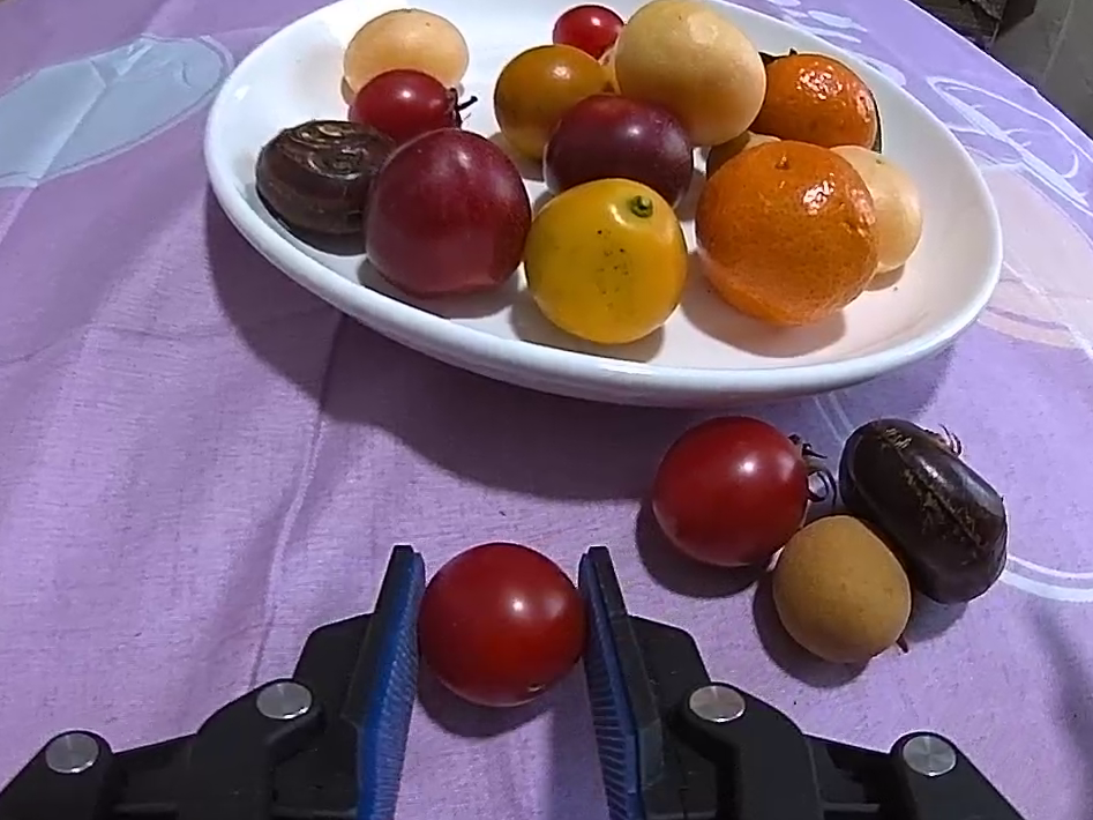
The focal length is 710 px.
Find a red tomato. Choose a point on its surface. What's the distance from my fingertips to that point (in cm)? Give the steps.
Where the fingertips would meet: pixel (501, 572), depth: about 13.1 cm
Red tomato: pixel (501, 630), depth: about 10.6 cm
Ahead = object depth - fingertip depth = 10.6 - 13.1 = -2.5 cm
Right of the fingertips: about 0.0 cm
Down from the fingertips: about 0.3 cm
Total distance = sqrt(ahead^2 + right^2 + down^2) = sqrt((-2.5)^2 + 0.0^2 + 0.3^2) = 2.5 cm
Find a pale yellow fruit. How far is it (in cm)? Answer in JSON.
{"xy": [681, 56], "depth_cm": 17.7}
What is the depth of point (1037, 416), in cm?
17.6
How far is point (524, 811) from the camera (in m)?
0.108
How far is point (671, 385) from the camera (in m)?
0.128
